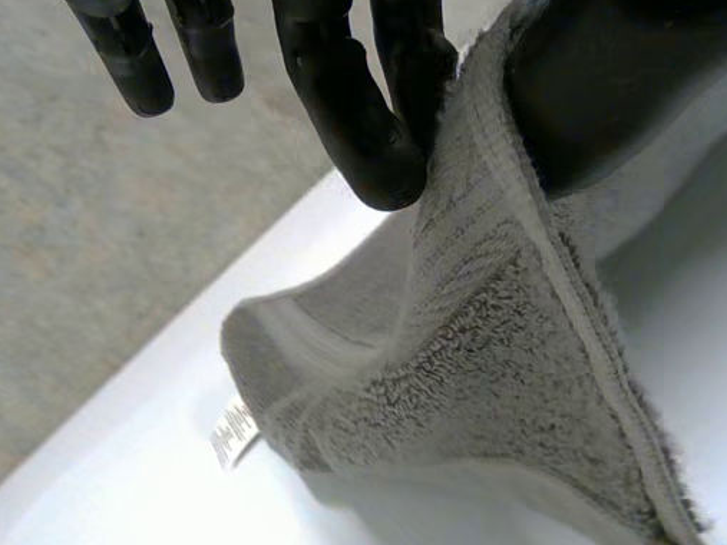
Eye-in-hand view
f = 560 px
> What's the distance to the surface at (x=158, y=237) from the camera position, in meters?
0.671 m
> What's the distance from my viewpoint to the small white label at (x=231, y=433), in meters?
0.388 m
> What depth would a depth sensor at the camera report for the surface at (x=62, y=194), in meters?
0.619 m
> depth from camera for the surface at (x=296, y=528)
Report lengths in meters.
0.281 m
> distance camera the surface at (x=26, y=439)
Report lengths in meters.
0.638 m
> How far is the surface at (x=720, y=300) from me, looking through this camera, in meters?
0.222 m
